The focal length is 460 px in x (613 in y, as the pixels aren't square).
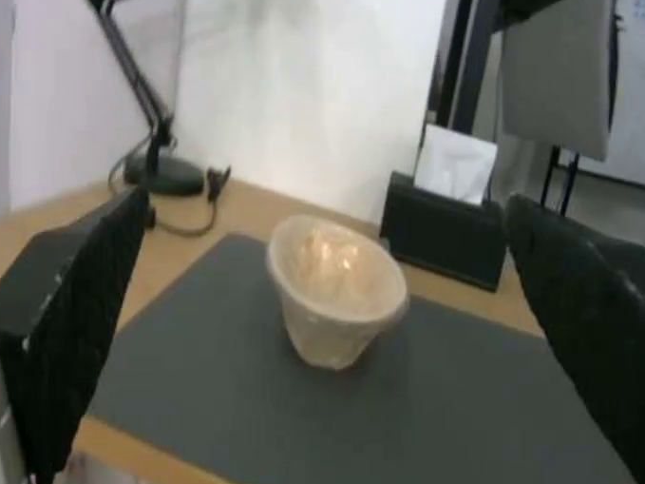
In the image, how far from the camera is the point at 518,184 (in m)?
2.917

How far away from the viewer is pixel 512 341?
624 mm

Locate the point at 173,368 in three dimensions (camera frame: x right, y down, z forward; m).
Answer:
(-0.139, 0.087, 0.422)

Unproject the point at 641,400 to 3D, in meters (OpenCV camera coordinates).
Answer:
(0.058, 0.022, 0.089)

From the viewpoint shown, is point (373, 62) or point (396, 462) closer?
point (396, 462)

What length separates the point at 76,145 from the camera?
1.009 meters

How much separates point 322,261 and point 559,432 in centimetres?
28.2

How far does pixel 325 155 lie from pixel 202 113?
27.7 centimetres

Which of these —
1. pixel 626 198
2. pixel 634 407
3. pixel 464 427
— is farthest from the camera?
pixel 626 198

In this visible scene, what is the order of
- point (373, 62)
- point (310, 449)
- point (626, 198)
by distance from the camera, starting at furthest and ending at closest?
1. point (626, 198)
2. point (373, 62)
3. point (310, 449)

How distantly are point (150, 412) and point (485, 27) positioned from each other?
0.870 meters

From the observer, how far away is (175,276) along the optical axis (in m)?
0.563

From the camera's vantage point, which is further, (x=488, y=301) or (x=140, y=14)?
(x=140, y=14)

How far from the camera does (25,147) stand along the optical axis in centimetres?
103.0

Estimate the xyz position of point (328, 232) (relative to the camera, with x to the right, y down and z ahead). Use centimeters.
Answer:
(0.6, -1.0, 58.9)

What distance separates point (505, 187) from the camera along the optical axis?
2.936m

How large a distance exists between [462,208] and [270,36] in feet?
1.511

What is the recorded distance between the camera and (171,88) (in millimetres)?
963

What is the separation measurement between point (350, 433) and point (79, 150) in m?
0.882

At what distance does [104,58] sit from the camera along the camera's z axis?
96.4 centimetres

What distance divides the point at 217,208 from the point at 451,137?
42.1cm

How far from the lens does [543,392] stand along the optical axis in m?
0.535

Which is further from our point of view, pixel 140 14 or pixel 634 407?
pixel 140 14
